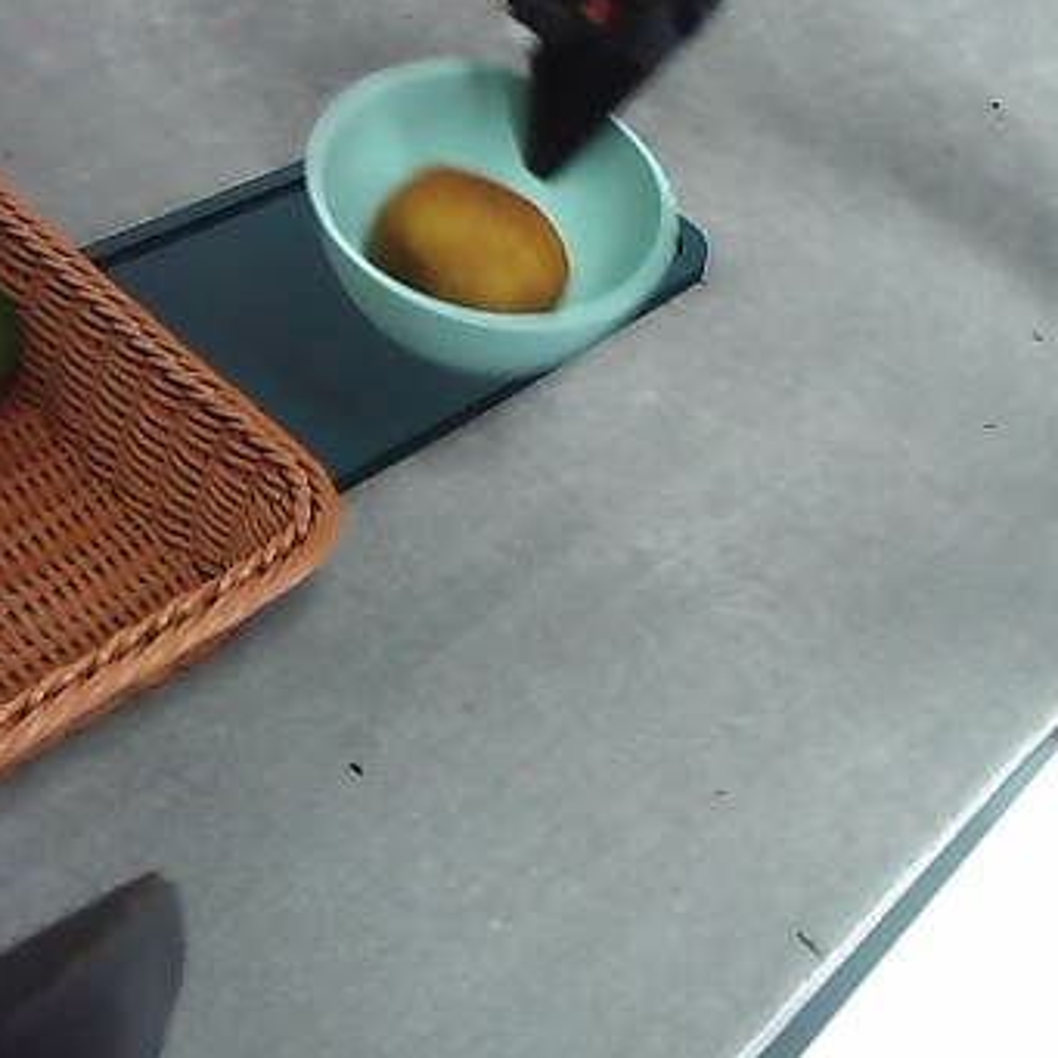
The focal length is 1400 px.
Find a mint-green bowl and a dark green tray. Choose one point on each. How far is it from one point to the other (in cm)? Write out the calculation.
Mint-green bowl: at (448, 113), depth ≈ 58.7 cm
Dark green tray: at (234, 271), depth ≈ 60.1 cm
Offset across the image ≈ 11.3 cm
Depth offset = 60.1 − 58.7 = 1.4 cm
Total distance = √(offset across the image² + depth offset²) = √(11.3² + 1.4²) = 11.4 cm
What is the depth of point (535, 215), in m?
0.587
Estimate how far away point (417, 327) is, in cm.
54.1
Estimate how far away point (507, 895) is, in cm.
44.7
